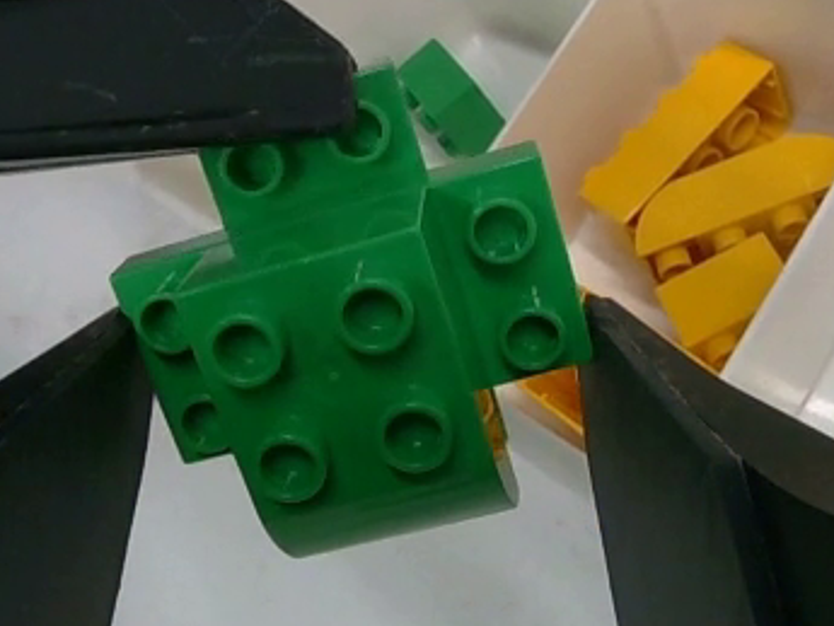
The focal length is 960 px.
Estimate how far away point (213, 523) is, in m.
0.33
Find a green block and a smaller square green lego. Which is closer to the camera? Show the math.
Green block: pixel (448, 100), depth ≈ 32.4 cm
Smaller square green lego: pixel (489, 221), depth ≈ 13.0 cm
Compare the depths: 13.0 < 32.4
Closer: smaller square green lego
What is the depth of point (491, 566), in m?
0.28
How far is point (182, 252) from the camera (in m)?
0.13
